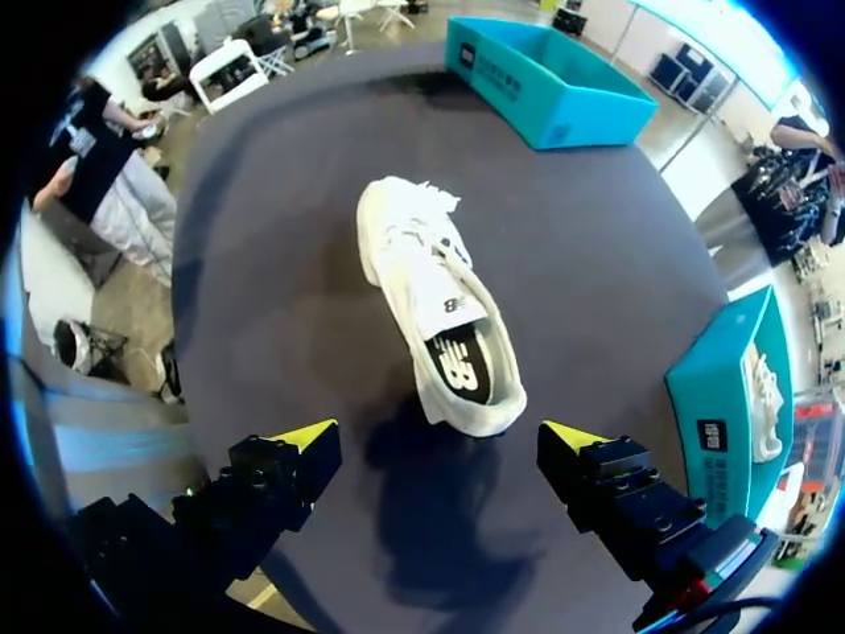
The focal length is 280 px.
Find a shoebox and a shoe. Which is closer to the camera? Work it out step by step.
Shoebox: at (559, 98), depth ~ 26.6 cm
Shoe: at (412, 250), depth ~ 23.1 cm
Depths: 23.1 < 26.6
Closer: shoe
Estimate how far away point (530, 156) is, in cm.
37.3
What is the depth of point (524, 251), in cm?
33.1
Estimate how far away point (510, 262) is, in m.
0.33
